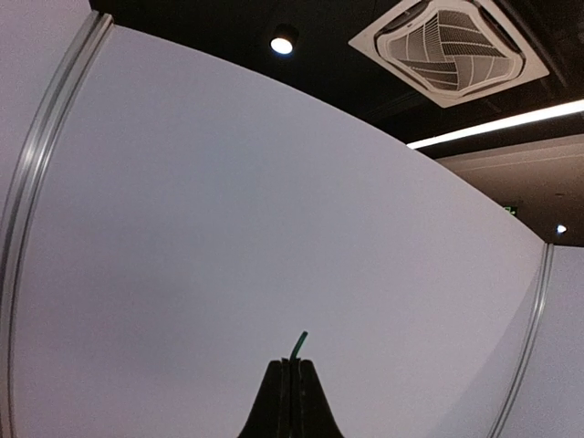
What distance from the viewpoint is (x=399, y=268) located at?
0.490 metres

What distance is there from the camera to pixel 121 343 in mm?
333

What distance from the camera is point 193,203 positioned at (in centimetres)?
37.1

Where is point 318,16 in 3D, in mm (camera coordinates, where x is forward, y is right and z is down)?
(2492, 268, -1844)

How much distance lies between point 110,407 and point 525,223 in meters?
4.615

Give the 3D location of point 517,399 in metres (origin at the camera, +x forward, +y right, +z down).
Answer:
(0.664, 0.708, 0.570)

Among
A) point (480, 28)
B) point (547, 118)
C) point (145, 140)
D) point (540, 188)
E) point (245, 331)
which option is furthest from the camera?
point (540, 188)

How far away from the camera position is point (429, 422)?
21.31 inches

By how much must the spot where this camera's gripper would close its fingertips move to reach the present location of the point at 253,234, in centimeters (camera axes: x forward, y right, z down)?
(30.5, -4.7, -2.7)

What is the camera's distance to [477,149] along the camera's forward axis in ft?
8.515

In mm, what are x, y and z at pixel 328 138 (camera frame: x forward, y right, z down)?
(437, 57, -110)

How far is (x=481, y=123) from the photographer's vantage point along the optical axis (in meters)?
2.000

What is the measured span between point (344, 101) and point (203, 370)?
12.407 ft

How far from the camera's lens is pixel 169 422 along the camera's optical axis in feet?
1.147

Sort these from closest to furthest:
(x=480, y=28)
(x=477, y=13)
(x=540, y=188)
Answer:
(x=477, y=13) → (x=480, y=28) → (x=540, y=188)

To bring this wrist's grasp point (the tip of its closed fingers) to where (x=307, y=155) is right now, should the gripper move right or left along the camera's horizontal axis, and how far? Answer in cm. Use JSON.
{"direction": "right", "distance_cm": 2.4}

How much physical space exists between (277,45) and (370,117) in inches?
68.77

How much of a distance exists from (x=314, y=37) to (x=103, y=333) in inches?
124.68

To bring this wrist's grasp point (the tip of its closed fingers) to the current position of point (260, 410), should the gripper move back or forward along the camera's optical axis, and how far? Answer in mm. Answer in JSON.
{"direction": "back", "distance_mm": 29}

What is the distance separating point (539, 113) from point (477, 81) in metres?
0.501

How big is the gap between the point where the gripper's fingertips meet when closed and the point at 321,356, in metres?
0.384

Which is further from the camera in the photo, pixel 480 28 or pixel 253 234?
pixel 480 28

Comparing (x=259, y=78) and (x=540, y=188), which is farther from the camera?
(x=540, y=188)

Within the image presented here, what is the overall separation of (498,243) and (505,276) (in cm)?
9.8

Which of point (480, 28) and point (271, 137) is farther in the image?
point (480, 28)

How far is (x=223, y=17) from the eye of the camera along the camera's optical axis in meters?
2.773

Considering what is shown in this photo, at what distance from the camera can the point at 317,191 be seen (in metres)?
0.432
